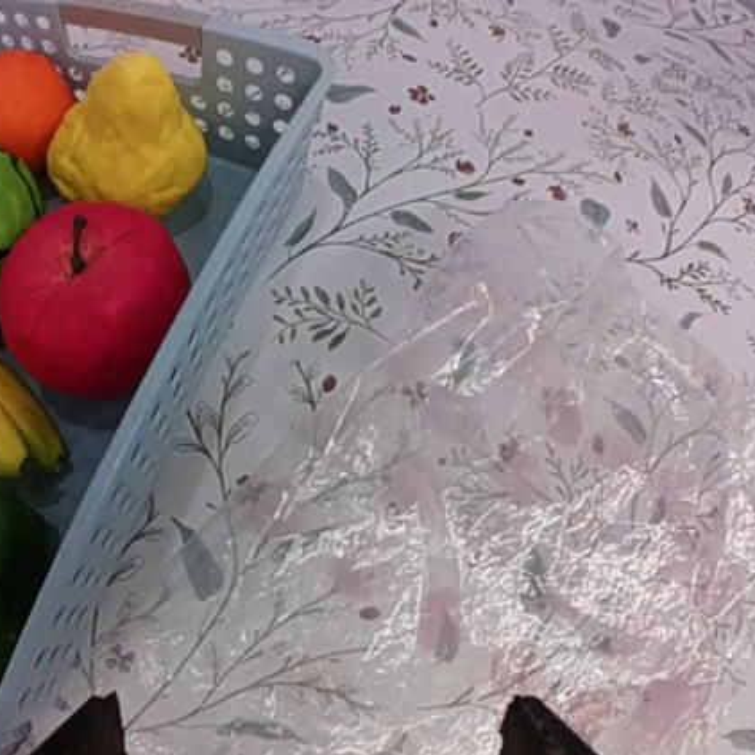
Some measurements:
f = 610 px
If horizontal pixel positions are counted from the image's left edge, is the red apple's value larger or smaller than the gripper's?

smaller

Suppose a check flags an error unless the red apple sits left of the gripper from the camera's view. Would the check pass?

yes

